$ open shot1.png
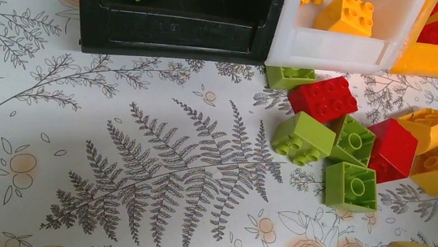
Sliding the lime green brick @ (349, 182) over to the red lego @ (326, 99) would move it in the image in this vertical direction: up.
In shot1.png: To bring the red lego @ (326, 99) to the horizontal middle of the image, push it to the left.
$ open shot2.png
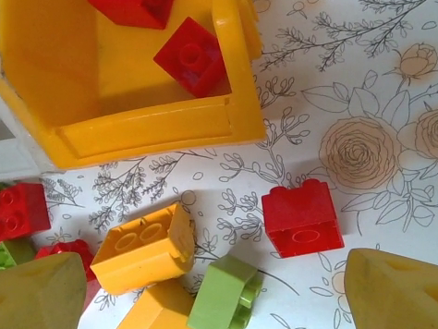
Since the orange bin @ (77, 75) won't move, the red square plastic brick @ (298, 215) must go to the left in the image to meet it.
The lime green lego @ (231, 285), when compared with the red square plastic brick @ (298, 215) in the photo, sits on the left.
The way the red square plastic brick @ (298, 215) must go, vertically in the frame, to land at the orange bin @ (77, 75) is up.
